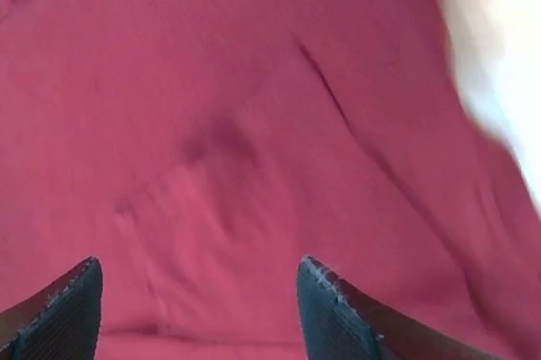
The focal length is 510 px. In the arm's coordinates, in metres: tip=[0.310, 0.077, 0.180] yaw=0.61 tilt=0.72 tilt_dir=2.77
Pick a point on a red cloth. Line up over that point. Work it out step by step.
Red cloth: at (199, 95)
Where the gripper would land: (328, 161)
Offset right in the picture ≈ -0.080 m
Offset up in the picture ≈ 0.034 m
Picture right, in the arm's axes = (cos(yaw), sin(yaw)) = (cos(0.61), sin(0.61)) = (0.820, 0.573)
Picture up, in the arm's axes = (-sin(yaw), cos(yaw)) = (-0.573, 0.820)
Move = offset right · picture right + offset up · picture up = -0.080 · (0.820, 0.573) + 0.034 · (-0.573, 0.820) = (-0.085, -0.018) m
Target = tip + move = (0.310, 0.077) + (-0.085, -0.018) = (0.225, 0.059) m
Distance to move = √((-0.085)² + (-0.018)²) = 0.087 m
Lined up before the move (within 0.02 m)? 0.087 ≥ 0.02, so no
